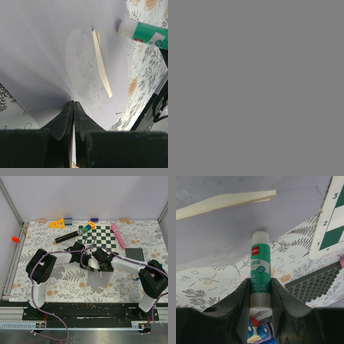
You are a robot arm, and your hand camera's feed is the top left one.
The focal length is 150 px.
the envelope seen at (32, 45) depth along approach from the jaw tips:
0.006 meters.
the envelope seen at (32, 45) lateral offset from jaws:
Left: 0.028 meters.
